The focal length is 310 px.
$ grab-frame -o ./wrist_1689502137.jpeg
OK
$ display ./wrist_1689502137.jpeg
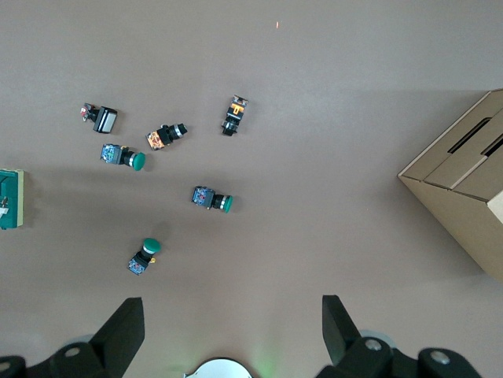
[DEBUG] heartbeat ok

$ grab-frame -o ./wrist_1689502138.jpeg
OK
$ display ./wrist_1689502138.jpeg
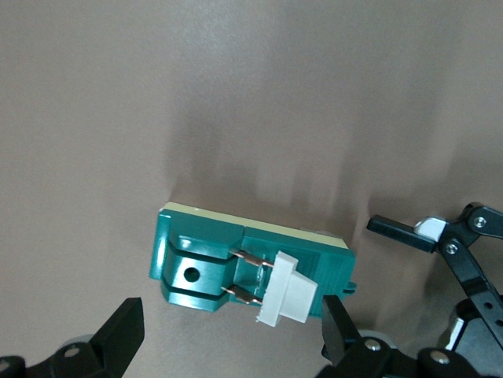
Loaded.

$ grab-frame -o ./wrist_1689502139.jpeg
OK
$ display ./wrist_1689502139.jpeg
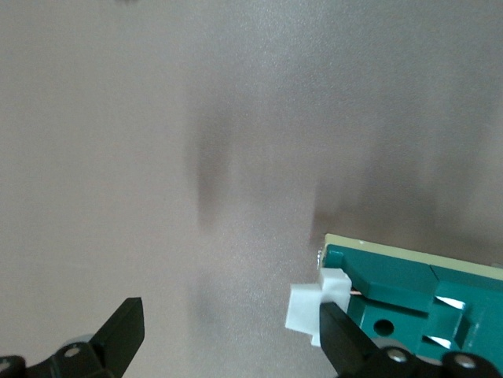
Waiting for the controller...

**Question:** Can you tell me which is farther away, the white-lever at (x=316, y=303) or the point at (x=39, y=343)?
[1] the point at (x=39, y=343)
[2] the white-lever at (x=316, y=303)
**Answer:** [1] the point at (x=39, y=343)

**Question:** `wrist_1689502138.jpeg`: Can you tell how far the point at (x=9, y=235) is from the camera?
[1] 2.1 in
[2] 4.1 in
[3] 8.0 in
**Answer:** [3] 8.0 in

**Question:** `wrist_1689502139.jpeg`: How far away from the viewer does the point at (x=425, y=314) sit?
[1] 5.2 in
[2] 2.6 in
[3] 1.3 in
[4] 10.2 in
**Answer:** [1] 5.2 in

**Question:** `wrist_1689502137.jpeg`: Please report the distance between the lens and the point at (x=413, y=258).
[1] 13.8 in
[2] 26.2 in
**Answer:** [2] 26.2 in

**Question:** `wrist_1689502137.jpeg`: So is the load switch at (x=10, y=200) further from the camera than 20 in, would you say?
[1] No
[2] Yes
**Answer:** [2] Yes

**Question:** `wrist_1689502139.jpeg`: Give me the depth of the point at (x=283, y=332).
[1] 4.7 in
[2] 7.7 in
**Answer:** [2] 7.7 in

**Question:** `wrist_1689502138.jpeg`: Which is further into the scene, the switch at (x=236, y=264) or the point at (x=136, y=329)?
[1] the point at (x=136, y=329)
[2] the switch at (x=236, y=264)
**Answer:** [2] the switch at (x=236, y=264)

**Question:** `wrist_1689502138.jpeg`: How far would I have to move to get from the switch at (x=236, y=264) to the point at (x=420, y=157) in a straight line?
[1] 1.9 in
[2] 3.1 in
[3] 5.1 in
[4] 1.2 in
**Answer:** [3] 5.1 in

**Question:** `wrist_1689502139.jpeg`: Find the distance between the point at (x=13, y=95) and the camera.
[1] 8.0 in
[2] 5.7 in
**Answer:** [1] 8.0 in

